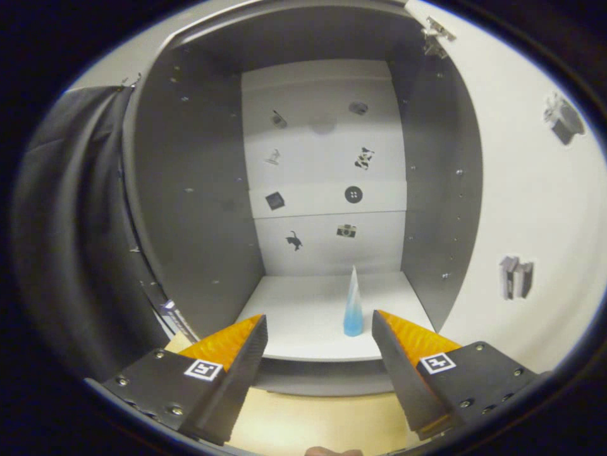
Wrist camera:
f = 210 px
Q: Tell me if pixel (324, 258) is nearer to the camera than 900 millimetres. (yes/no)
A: Yes.
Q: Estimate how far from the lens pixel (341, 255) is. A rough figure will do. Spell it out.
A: Four hundred seventy-seven millimetres.
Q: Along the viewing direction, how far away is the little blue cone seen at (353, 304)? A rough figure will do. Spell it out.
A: Two hundred seventy-nine millimetres.
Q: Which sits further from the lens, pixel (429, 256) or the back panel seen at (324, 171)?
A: The back panel seen at (324, 171).
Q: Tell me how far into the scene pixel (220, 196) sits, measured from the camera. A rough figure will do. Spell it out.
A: Three hundred forty-two millimetres.
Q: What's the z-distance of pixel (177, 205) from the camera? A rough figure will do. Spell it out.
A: Two hundred thirty-five millimetres.
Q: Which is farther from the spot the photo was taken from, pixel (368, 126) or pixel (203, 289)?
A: Pixel (368, 126).
